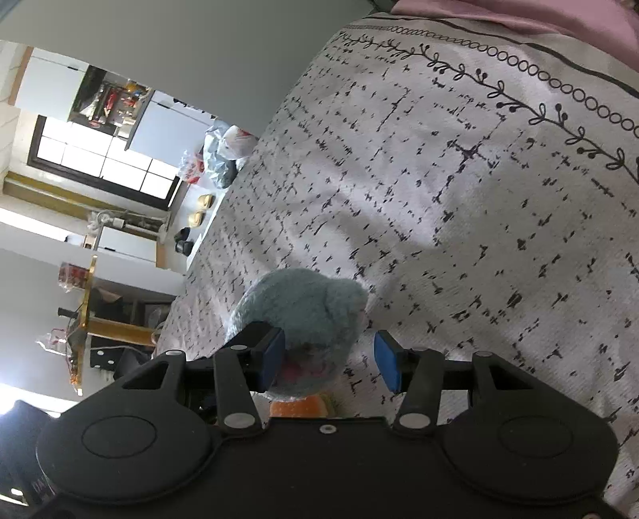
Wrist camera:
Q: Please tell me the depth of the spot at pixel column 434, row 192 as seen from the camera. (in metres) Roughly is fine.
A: Roughly 0.20m.
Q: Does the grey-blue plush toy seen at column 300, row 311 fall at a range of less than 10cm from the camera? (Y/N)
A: N
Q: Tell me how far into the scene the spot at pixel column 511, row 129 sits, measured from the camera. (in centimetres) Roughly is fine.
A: 16cm.
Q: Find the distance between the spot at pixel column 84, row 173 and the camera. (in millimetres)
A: I'd estimate 2132mm.
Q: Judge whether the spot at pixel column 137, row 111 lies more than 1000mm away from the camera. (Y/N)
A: Y
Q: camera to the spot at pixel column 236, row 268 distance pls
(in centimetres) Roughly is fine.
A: It's about 41cm away.
